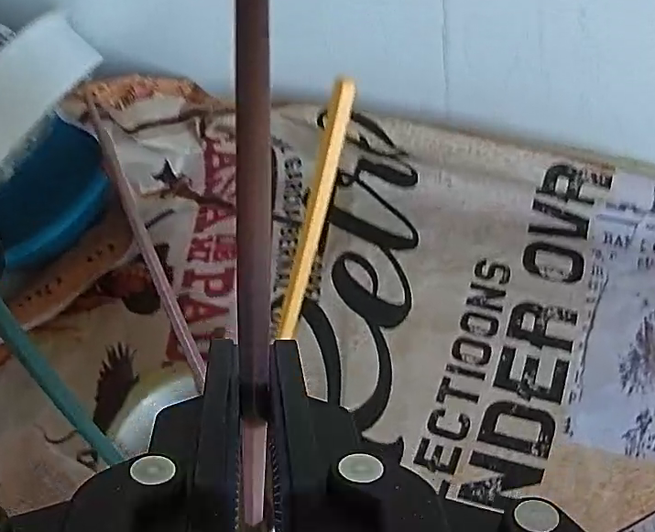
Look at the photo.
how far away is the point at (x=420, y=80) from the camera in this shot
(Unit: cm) 33.4 cm.
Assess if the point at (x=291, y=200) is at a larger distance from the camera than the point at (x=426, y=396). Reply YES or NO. YES
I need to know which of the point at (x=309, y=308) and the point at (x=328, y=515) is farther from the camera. The point at (x=309, y=308).
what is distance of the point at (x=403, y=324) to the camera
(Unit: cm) That's 33.2 cm.
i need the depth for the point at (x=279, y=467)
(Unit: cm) Roughly 8.3 cm from the viewpoint.
